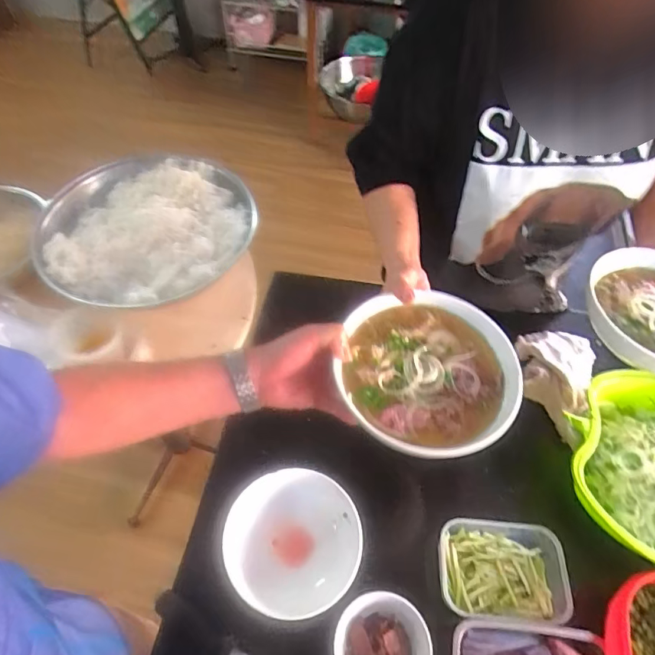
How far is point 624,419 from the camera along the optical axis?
67.8 centimetres

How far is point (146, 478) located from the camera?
1304 mm

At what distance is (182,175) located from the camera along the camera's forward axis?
0.827 meters

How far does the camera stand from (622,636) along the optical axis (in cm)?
50.5

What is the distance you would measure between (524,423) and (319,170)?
1710 millimetres

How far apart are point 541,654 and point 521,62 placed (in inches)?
27.86

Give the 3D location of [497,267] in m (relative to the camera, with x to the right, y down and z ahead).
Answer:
(0.263, -0.094, 0.705)

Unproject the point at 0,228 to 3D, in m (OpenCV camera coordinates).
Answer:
(-0.567, -0.171, 0.787)

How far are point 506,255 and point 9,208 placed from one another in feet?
2.816

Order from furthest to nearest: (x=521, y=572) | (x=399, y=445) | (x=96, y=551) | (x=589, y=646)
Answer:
(x=96, y=551) > (x=521, y=572) > (x=589, y=646) > (x=399, y=445)

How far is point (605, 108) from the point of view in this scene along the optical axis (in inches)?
20.83

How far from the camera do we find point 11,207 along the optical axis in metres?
0.816

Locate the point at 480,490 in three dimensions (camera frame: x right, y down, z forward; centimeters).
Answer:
(27.1, 29.0, 80.6)

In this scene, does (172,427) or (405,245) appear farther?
(405,245)

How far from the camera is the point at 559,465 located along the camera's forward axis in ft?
2.441

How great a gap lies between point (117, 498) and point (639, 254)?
1.348 meters

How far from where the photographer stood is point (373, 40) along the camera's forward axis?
238.1 centimetres

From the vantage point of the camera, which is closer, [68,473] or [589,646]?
[589,646]

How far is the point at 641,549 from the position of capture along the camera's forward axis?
546 millimetres

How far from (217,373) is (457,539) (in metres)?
0.396

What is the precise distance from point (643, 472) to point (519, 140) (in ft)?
1.556

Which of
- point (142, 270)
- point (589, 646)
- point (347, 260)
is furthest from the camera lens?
point (347, 260)
